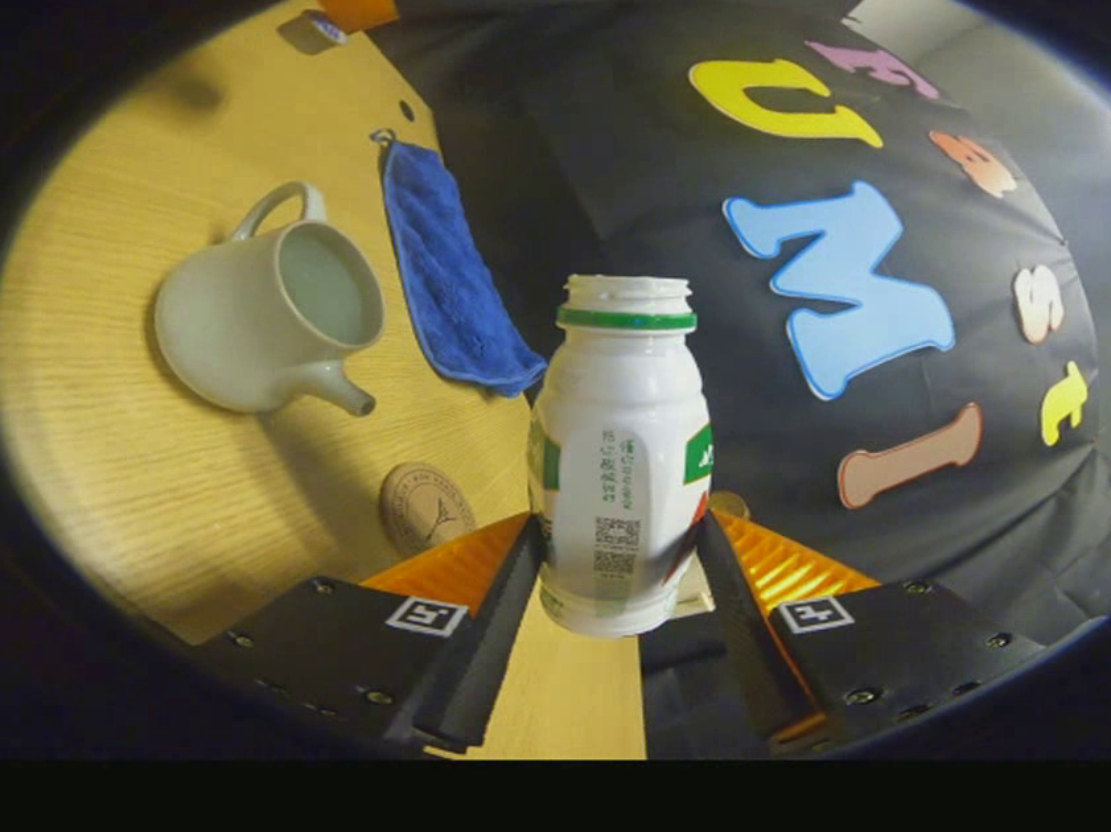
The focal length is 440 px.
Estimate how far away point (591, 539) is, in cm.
12.2
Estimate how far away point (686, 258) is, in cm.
56.7
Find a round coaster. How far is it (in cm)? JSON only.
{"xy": [418, 526], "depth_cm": 23.2}
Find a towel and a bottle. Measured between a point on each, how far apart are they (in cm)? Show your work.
Towel: at (477, 351), depth ~ 39.6 cm
Bottle: at (618, 437), depth ~ 10.9 cm
Difference in the image plane ~ 12.2 cm
Depth difference = 39.6 - 10.9 = 28.7 cm
Total distance = sqrt(difference in the image plane**2 + depth difference**2) = sqrt(12.2**2 + 28.7**2) = 31.2 cm
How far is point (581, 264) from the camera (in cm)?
59.9
